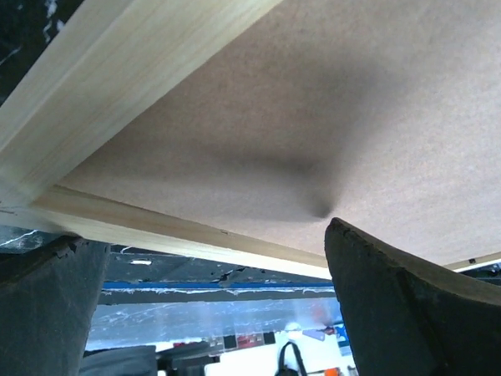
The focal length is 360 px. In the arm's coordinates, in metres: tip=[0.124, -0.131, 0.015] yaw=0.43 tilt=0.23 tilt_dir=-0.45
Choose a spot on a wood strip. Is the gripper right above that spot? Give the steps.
Wood strip: at (154, 22)
Spot straight below the gripper: (216, 221)
Offset right in the image: about -0.010 m
Offset up in the image: about 0.103 m
Image right, in the arm's axes = (cos(yaw), sin(yaw)) = (cos(0.43), sin(0.43)) = (0.909, 0.417)
Image up, in the arm's axes = (-sin(yaw), cos(yaw)) = (-0.417, 0.909)
Move = offset right * image right + offset up * image up = -0.010 * (0.909, 0.417) + 0.103 * (-0.417, 0.909) = (-0.052, 0.089) m
New position = tip + move = (0.124, -0.131) + (-0.052, 0.089) = (0.072, -0.042) m
Distance to move = sqrt((-0.052)^2 + 0.089^2) = 0.103 m
Lined up (within 0.02 m)? 0.103 >= 0.02, so no
